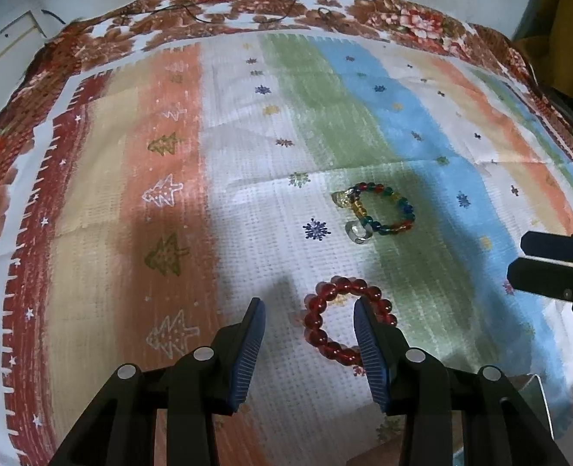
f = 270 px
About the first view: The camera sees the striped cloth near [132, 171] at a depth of 25 cm.
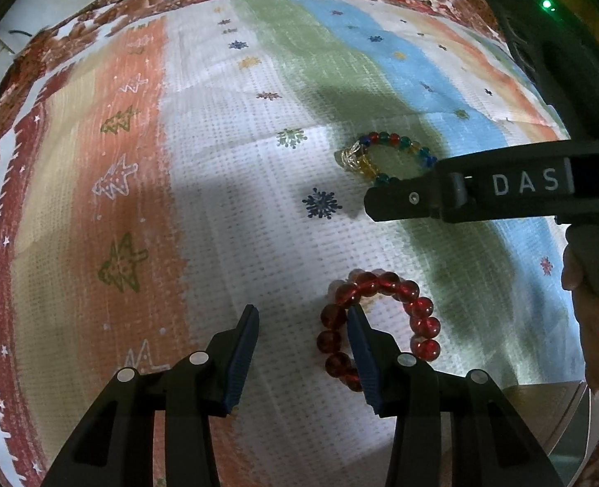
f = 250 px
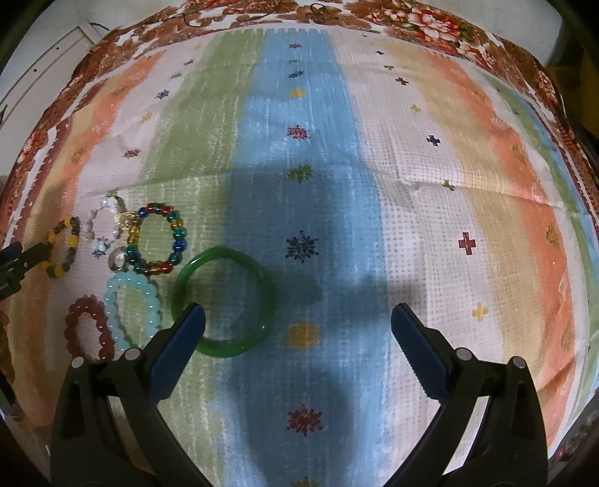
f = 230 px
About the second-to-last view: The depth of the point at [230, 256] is 14 cm.
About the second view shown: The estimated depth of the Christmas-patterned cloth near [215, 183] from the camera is 15 cm.
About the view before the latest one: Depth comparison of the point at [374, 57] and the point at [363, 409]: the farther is the point at [374, 57].
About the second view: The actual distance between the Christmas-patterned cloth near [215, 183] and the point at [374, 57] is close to 25 cm.
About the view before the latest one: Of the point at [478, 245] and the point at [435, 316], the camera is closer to the point at [435, 316].
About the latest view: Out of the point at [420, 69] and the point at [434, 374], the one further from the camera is the point at [420, 69].
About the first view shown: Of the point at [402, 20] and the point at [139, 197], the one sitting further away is the point at [402, 20].
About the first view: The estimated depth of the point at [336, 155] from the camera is 28 cm.
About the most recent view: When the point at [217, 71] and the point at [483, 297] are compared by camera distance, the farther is the point at [217, 71].
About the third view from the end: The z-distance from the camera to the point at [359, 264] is 22 cm.
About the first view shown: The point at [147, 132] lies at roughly 28 cm from the camera.
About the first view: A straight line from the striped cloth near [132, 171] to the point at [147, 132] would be 6 cm long.
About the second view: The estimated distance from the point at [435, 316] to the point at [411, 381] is 9 cm.
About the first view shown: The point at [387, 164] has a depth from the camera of 28 cm.
